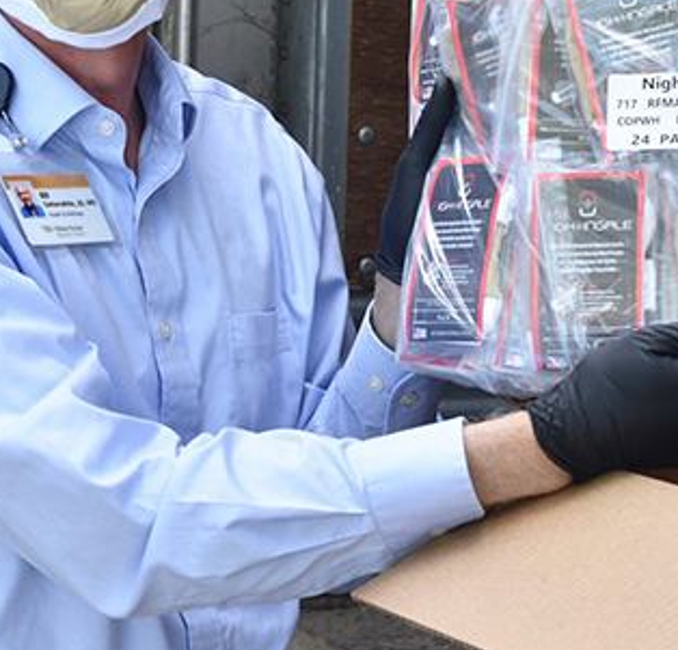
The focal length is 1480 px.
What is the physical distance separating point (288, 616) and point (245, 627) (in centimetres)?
8

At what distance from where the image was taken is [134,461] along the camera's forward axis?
118cm

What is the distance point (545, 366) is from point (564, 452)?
8 cm

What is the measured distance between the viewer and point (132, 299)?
1446mm

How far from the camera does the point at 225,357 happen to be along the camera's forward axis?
152cm

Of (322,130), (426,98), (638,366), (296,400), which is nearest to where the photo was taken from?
(638,366)

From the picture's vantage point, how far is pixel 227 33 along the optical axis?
2187 mm

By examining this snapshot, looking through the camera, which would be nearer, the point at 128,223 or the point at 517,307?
the point at 517,307

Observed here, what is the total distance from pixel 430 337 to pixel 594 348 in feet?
0.52

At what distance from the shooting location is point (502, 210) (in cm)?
118

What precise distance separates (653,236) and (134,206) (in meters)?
0.58

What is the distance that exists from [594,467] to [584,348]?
9 centimetres

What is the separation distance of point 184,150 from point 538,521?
64cm

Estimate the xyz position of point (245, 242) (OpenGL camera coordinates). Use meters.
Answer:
(-0.10, 0.09, -1.60)

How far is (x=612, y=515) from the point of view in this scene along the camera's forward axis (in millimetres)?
1063

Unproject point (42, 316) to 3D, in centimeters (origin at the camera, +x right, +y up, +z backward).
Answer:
(-25, 1, -125)

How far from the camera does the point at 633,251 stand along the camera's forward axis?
1.13 m

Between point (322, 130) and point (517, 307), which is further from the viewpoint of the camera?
point (322, 130)

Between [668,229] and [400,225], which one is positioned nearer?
[668,229]

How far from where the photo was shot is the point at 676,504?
103cm

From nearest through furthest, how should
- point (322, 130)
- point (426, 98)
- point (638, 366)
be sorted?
point (638, 366) < point (426, 98) < point (322, 130)

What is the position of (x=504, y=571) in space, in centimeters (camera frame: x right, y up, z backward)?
(12, -18, -107)

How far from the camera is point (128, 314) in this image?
1.44 metres
